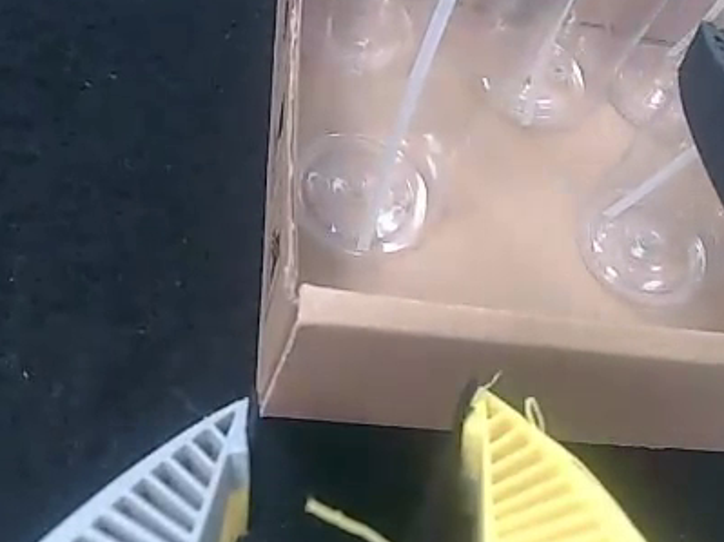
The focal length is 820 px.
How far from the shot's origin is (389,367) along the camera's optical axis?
0.467 feet

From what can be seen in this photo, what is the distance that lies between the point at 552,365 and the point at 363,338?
0.107ft

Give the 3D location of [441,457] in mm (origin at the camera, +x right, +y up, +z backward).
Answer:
(18, -42, -183)

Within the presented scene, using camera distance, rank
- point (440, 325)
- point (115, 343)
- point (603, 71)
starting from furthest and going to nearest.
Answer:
point (603, 71) → point (115, 343) → point (440, 325)

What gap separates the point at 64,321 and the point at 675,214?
0.541 ft

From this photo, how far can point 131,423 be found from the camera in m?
0.17

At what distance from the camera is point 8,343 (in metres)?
0.18

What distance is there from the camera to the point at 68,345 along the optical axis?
0.18m

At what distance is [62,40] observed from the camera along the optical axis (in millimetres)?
225

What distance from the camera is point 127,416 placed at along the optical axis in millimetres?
175

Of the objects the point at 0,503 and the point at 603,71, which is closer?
the point at 0,503

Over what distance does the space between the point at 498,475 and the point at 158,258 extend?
11.2cm

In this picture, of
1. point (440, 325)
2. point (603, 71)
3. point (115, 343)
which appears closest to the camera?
point (440, 325)

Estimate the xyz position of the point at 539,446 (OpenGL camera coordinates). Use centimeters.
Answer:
(2.5, -2.5, -11.6)

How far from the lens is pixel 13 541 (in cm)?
15.7

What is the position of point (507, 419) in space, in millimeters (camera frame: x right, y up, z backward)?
(22, -22, -124)

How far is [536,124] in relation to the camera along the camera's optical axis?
242mm

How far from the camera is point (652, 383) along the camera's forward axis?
0.15 metres

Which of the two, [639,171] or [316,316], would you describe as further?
[639,171]

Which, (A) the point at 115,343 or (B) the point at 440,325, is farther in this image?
(A) the point at 115,343

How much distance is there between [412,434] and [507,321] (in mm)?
60

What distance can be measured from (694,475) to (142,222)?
5.72 inches
